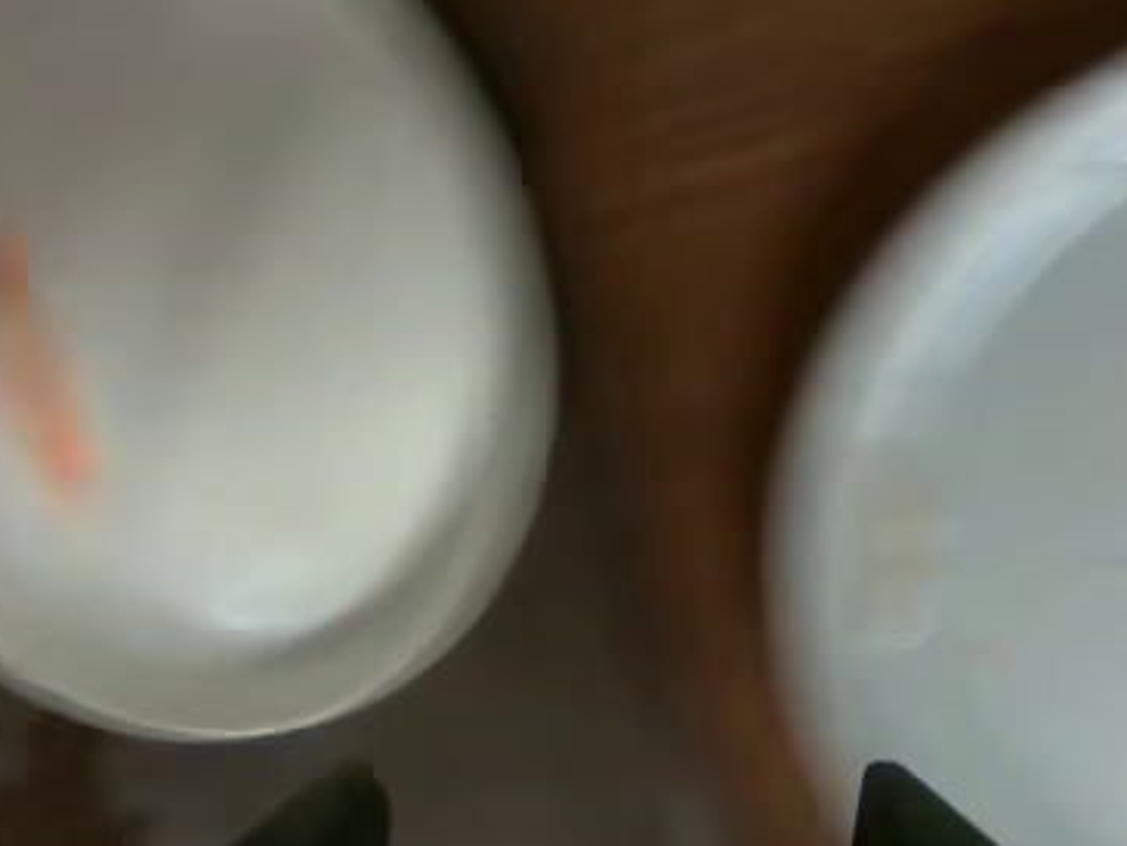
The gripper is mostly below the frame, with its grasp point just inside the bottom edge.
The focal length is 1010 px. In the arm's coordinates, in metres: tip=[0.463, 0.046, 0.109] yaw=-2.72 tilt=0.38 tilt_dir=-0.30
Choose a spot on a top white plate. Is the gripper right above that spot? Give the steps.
Top white plate: pixel (131, 75)
Spot straight below the gripper: (771, 525)
Gap right in the image ~ -0.140 m
Gap up in the image ~ 0.089 m
Image right, in the arm's axes = (cos(yaw), sin(yaw)) = (cos(-2.72), sin(-2.72)) = (-0.912, -0.409)
Image up, in the arm's axes = (-sin(yaw), cos(yaw)) = (0.409, -0.912)
Move = gap right * image right + gap up * image up = -0.140 * (-0.912, -0.409) + 0.089 * (0.409, -0.912) = (0.164, -0.024) m
Target = tip + move = (0.463, 0.046) + (0.164, -0.024) = (0.627, 0.022) m
Length of the move = sqrt(0.164**2 + (-0.024)**2) = 0.166 m
Lined up (within 0.02 m)? 0.166 >= 0.02, so no
